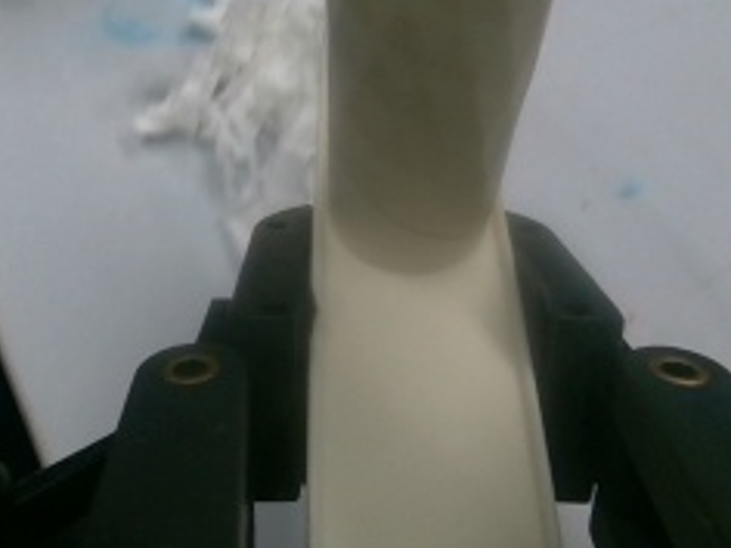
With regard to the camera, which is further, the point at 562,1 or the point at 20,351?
the point at 562,1

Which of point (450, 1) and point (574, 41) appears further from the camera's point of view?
point (574, 41)

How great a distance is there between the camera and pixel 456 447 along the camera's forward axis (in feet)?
0.255

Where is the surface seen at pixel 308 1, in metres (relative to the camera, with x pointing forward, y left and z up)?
(0.304, 0.026, 0.126)

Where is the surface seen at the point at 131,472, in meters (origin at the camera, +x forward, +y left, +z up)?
(0.058, 0.020, -0.017)

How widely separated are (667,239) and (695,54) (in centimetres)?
12.7

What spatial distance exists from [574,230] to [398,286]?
179mm

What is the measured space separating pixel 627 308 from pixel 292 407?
187 millimetres

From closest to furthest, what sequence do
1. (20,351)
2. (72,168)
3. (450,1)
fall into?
(450,1) < (20,351) < (72,168)

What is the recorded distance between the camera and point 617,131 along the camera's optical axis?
288 millimetres

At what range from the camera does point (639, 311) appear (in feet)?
0.784

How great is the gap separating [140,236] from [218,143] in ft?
0.160

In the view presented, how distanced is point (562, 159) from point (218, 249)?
0.469 ft

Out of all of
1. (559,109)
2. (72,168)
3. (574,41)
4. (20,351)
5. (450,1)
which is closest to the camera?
(450,1)

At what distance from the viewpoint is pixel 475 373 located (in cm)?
8.4

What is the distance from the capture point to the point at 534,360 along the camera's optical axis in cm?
8.6

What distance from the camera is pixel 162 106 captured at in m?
0.255

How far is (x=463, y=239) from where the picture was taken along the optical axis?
97 millimetres

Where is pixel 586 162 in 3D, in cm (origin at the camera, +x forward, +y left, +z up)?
(27.5, -9.0, 4.6)

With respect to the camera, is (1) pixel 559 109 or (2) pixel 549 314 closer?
(2) pixel 549 314

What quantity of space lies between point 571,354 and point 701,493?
0.082ft

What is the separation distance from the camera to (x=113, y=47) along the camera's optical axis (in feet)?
0.880

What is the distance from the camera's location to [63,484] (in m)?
0.067
